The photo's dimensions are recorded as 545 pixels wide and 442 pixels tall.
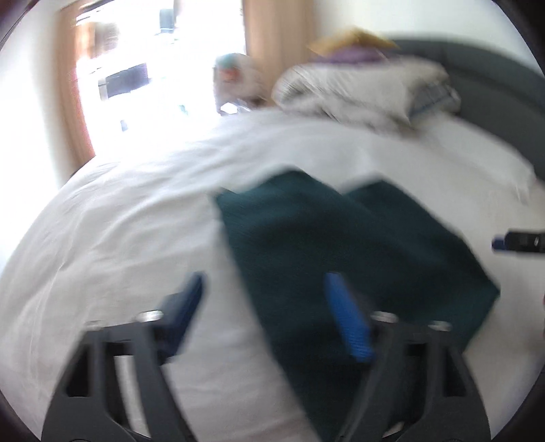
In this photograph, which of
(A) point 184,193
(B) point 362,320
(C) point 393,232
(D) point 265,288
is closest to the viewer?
(B) point 362,320

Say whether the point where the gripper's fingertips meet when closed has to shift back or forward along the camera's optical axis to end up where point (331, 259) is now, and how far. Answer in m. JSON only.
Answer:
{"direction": "forward", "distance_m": 0.025}

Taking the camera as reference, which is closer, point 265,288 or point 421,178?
point 265,288

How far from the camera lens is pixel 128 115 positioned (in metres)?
1.696

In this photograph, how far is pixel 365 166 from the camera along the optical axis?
413 millimetres

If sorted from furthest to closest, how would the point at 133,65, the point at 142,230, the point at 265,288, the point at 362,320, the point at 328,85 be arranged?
the point at 133,65, the point at 328,85, the point at 142,230, the point at 265,288, the point at 362,320

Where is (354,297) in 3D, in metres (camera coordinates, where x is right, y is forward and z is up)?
(0.038, 0.080, -0.033)

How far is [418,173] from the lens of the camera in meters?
0.389

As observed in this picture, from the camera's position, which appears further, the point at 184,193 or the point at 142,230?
the point at 184,193

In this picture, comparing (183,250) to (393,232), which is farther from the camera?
(183,250)

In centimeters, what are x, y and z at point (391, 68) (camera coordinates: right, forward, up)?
(54.8, 62.3, 66.4)

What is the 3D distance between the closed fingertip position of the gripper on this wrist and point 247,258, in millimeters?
45

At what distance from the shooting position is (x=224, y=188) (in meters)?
0.355

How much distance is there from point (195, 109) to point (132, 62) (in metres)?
0.985

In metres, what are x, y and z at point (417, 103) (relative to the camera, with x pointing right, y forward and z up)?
(0.652, 0.631, 0.501)

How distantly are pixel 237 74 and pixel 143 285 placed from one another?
1.895m

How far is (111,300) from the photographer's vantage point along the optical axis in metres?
0.171

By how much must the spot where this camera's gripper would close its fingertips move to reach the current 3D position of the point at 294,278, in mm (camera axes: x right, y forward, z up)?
(20, 19, -9)

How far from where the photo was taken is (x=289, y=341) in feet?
0.381

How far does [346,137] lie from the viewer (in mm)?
603

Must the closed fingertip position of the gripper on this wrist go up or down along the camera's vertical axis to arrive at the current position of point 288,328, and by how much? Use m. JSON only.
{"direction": "down", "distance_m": 0.035}

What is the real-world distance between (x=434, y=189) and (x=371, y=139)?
1.108ft

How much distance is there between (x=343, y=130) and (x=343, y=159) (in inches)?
13.08

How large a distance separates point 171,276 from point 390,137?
2.645 feet

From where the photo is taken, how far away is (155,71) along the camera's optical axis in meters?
1.553

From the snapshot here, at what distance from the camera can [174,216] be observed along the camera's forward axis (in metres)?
0.295

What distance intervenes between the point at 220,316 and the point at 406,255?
0.169 meters
